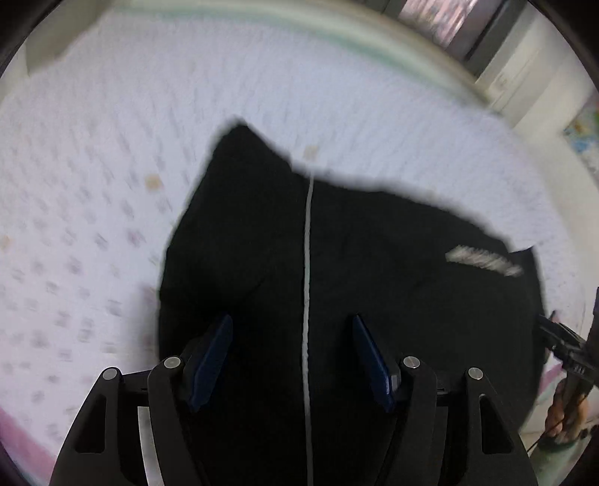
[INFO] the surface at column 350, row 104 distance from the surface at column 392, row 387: 45 cm
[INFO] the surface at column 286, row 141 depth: 25 cm
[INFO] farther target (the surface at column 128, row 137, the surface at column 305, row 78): The surface at column 305, row 78
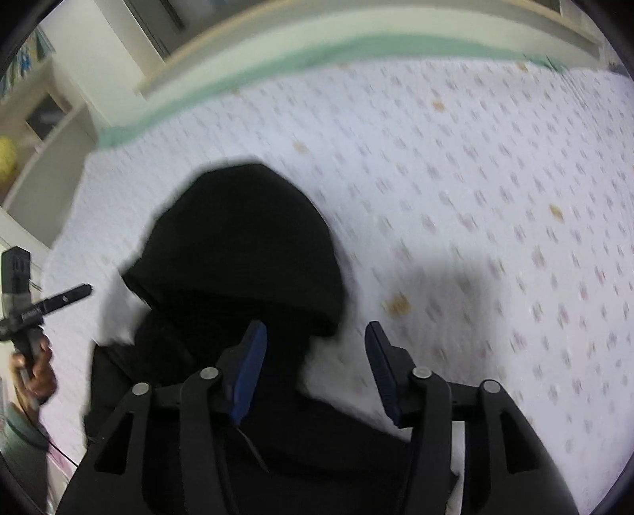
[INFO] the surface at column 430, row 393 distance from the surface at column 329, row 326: 14 cm
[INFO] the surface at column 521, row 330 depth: 15 cm
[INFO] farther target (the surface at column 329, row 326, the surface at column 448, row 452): The surface at column 329, row 326
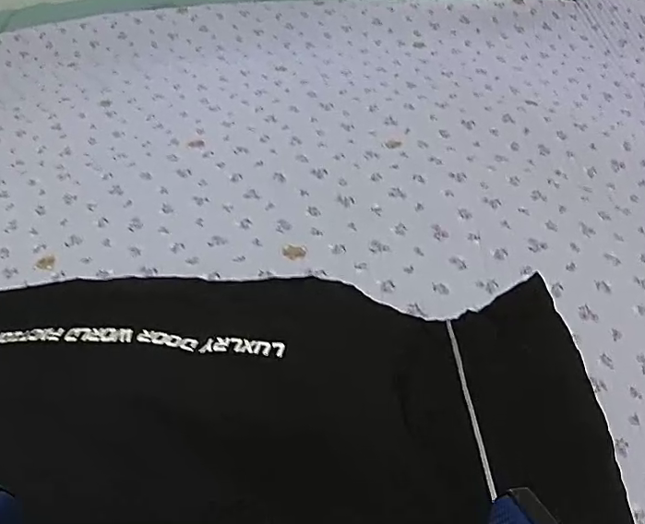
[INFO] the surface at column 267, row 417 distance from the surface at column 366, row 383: 5 cm
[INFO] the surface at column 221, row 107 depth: 56 cm
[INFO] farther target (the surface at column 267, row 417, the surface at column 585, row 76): The surface at column 585, row 76
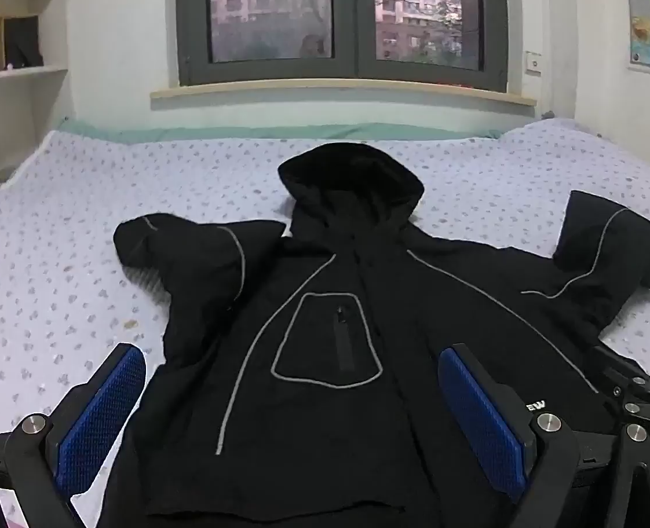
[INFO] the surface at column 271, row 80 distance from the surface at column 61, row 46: 77 cm
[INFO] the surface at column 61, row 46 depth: 79 cm
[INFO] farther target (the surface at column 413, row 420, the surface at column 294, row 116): The surface at column 294, row 116
